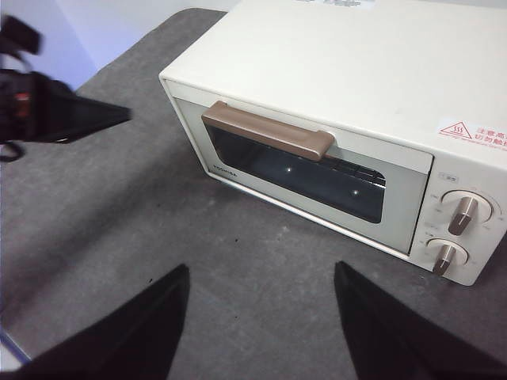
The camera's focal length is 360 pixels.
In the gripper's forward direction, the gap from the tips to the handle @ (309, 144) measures 19 centimetres.
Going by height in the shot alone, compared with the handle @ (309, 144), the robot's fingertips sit lower.
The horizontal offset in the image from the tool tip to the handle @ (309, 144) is 4 centimetres to the right.
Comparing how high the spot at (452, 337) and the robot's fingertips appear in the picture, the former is lower.
